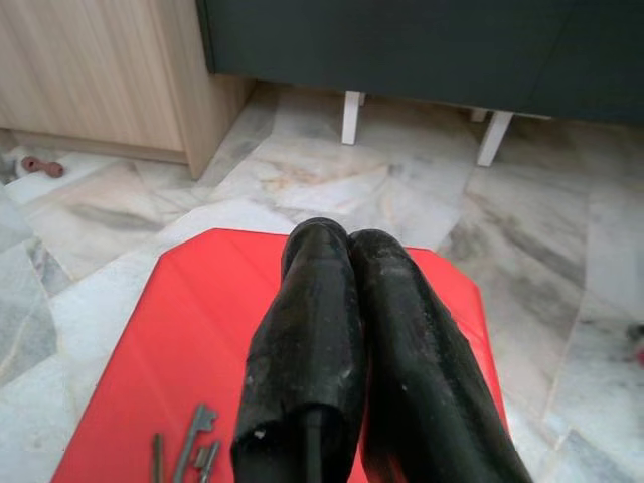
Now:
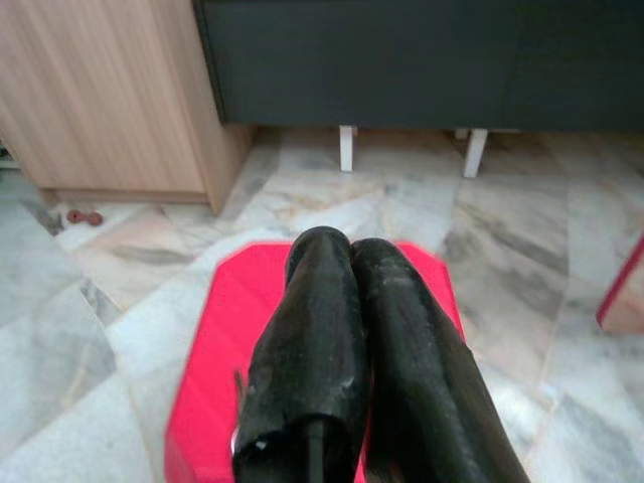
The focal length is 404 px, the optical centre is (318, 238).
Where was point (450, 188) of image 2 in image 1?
[461, 175]
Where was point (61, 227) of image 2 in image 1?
[15, 176]
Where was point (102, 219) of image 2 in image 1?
[63, 171]
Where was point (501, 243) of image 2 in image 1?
[513, 243]
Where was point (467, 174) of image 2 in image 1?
[481, 161]
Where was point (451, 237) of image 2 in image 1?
[457, 232]
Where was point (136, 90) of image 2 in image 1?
[104, 17]
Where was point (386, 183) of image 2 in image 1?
[391, 162]
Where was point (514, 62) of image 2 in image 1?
[560, 35]
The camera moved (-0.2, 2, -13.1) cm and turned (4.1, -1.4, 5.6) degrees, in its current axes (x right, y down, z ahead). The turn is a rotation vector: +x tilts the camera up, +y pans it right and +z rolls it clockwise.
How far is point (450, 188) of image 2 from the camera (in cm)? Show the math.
In image 1: (461, 175)
Lens distortion: small
Corrected for the turn = (461, 175) rotated by (-4.1, 1.4, -5.6) degrees = (465, 190)
Parallax in x = 465 - 450 = 15 px
Pixels from centre = 465 - 318 = 147 px
Depth = (focal length * move right - pixels from centre * move ahead) / parallax = (404 * (-0.2) - 147 * (-13.1)) / 15 = (-80.8 - (-1925.7)) / 15 = 1844.9 / 15 = 123.0 cm
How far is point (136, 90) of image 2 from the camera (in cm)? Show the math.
In image 1: (104, 17)
Lens distortion: small
Corrected for the turn = (104, 17) rotated by (-4.1, 1.4, -5.6) degrees = (105, 76)
Parallax in x = 105 - 136 = -31 px
Pixels from centre = 105 - 318 = -213 px
Depth = (focal length * move right - pixels from centre * move ahead) / parallax = (404 * (-0.2) - (-213) * (-13.1)) / (-31) = (-80.8 - 2790.3) / (-31) = -2871.1 / (-31) = 92.6 cm
